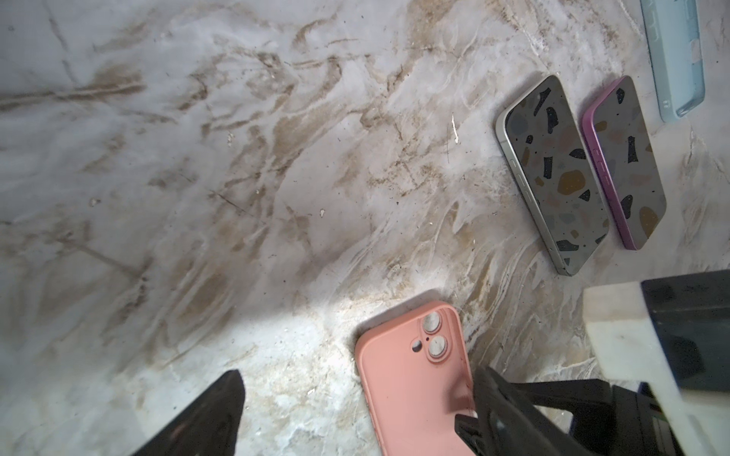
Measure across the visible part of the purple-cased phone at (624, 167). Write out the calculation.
True span ≈ 14.6 cm
Edges: (603, 90), (646, 241)
Apparent span = √((646 − 603)² + (241 − 90)²) = 157 px
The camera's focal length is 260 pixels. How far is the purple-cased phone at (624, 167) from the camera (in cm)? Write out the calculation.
Distance from the camera = focal length × true span ÷ apparent span = 260 × 14.6 ÷ 157 = 24.2 cm
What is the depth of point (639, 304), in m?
0.099
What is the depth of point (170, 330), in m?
0.127
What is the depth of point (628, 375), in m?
0.103
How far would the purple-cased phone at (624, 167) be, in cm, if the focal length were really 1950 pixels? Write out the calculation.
Distance from the camera = focal length × true span ÷ apparent span = 1950 × 14.6 ÷ 157 = 181.3 cm
